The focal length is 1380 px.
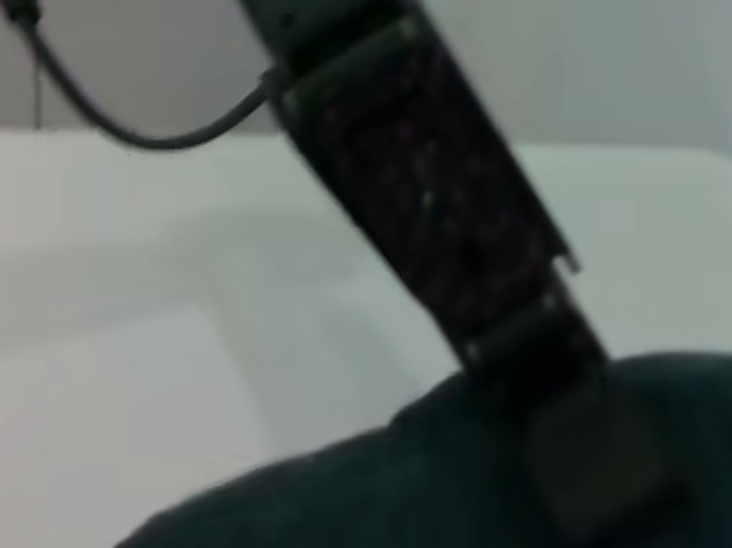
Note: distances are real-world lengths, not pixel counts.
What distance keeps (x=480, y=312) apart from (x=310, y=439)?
314 millimetres

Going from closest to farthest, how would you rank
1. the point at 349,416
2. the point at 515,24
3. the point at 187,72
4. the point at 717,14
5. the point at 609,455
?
the point at 609,455, the point at 349,416, the point at 717,14, the point at 515,24, the point at 187,72

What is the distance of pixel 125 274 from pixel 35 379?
75 mm

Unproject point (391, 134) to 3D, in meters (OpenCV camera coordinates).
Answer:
(0.004, -0.023, 0.226)

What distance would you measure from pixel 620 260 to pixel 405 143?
0.46 meters

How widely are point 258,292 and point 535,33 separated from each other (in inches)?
19.56

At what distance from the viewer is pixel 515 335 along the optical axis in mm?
222

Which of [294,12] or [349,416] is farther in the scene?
[349,416]

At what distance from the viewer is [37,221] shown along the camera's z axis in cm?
61.9

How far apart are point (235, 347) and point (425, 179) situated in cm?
35.1

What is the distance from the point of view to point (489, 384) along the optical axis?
22.5 centimetres

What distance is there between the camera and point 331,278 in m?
0.62

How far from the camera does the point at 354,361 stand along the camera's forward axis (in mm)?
571

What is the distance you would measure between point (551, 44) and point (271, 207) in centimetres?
40.9

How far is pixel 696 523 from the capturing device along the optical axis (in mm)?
204

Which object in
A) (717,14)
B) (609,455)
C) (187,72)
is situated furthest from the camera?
(187,72)

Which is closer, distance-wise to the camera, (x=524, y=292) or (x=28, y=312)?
(x=524, y=292)

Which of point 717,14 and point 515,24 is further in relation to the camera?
point 515,24

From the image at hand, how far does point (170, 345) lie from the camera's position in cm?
56.5

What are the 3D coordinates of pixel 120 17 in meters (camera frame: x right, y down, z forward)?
(-0.243, -0.257, 1.408)

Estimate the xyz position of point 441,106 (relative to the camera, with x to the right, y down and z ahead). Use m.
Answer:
(0.012, -0.027, 0.225)

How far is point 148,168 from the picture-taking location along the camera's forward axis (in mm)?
665

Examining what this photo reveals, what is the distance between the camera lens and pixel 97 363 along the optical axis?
550 mm
